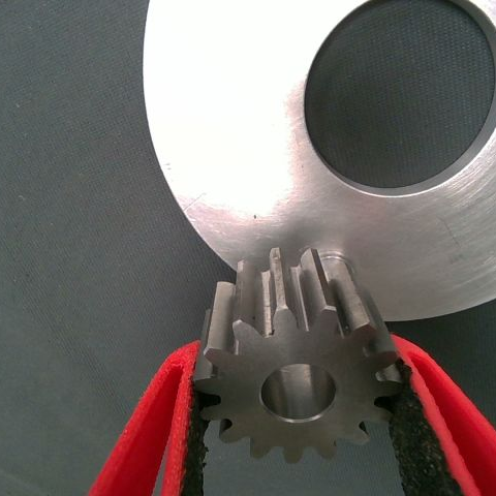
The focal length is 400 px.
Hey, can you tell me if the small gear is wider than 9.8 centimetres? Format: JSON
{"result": false}
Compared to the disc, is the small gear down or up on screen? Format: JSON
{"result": "down"}
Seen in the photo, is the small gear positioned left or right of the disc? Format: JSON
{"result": "left"}
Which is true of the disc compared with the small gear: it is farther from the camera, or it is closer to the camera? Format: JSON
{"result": "farther"}
